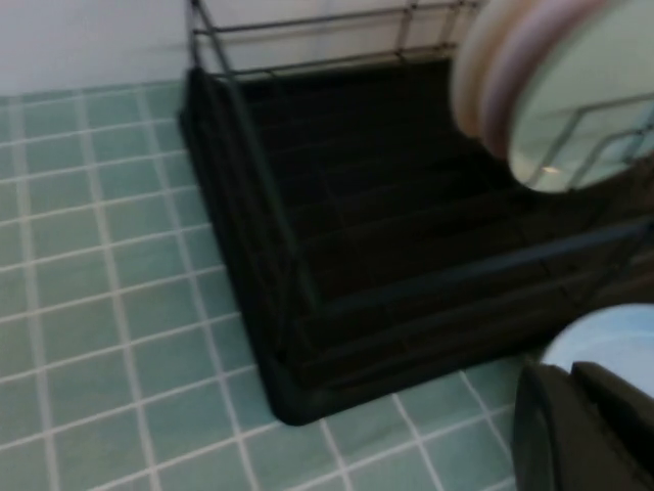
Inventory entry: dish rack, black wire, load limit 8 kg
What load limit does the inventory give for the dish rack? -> 8 kg
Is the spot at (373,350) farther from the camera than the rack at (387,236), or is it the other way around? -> rack at (387,236)
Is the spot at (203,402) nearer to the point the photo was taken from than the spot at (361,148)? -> yes
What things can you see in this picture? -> I can see a black dish rack, several plates or similar round dishes, a green tiled surface, and part of a dark gripper.
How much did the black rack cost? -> Can't tell from the photo.
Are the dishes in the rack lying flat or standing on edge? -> They are standing on edge, side by side.
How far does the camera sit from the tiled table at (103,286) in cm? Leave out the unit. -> 41.6
